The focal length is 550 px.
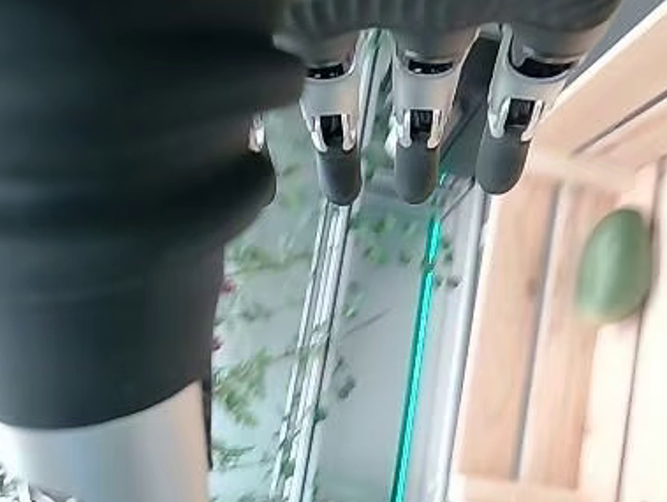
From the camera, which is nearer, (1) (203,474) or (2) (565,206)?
(1) (203,474)

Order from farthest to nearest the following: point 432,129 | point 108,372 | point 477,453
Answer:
point 477,453 → point 432,129 → point 108,372

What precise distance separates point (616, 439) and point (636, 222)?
0.632ft

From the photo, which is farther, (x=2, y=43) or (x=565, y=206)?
(x=565, y=206)

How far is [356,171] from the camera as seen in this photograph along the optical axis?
20.8 cm

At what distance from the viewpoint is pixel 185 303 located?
3.08 inches

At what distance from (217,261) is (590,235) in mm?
527

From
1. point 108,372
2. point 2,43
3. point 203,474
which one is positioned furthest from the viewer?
point 203,474

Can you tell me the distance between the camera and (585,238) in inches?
22.03

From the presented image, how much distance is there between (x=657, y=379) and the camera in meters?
0.439

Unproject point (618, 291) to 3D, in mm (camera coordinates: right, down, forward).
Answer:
(252, 36, 490)

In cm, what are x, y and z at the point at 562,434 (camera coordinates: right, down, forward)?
(22.6, 18.0, 52.8)

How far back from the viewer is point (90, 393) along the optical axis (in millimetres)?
77

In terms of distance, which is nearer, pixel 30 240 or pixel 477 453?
pixel 30 240

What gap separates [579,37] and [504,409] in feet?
1.567

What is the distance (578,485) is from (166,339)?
0.548 m

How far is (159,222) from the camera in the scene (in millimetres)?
63

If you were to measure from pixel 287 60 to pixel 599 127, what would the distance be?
482 mm

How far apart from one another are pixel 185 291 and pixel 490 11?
7.1 cm

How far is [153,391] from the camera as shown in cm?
8.2

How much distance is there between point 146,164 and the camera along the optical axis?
60mm

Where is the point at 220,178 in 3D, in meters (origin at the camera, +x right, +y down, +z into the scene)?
(-0.013, -0.008, 0.067)

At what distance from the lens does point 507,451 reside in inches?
20.60
